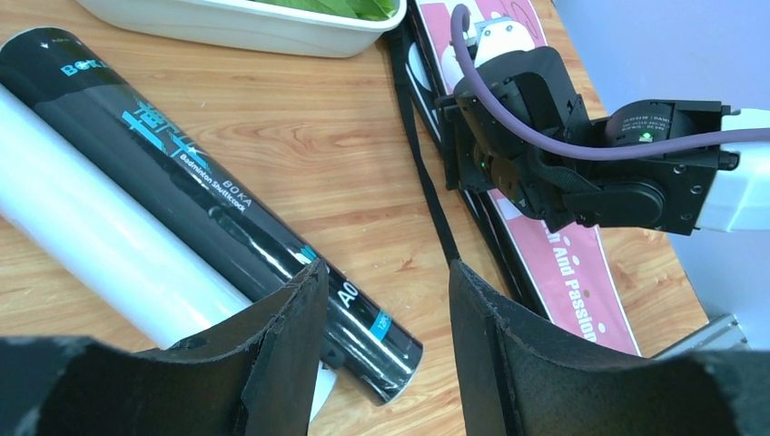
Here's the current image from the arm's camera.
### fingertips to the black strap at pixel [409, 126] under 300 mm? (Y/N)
N

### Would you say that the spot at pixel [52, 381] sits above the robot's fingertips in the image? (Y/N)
N

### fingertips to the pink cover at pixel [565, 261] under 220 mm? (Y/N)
N

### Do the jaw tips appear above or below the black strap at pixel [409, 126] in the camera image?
below

